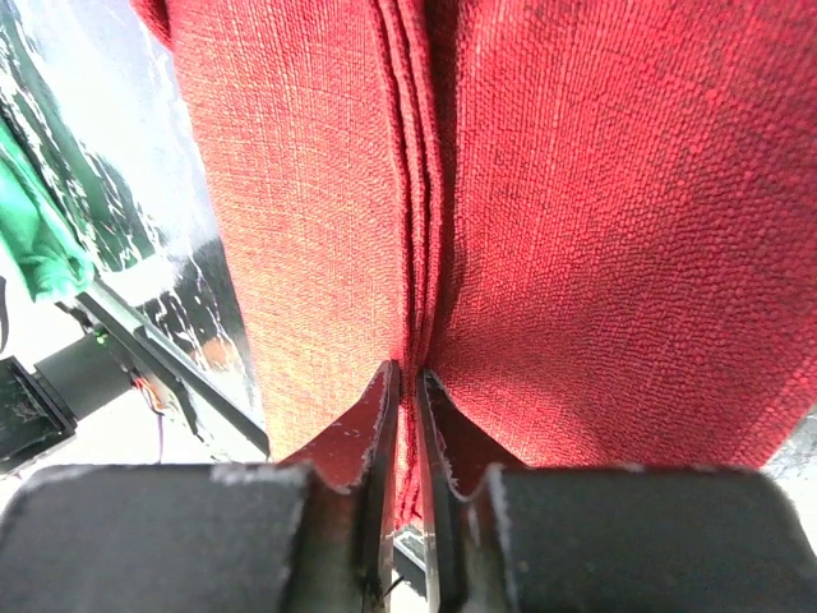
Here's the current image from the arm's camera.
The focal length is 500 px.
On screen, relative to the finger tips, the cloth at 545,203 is higher.
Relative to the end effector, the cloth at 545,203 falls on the right.
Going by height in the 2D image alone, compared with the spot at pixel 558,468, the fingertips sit higher.
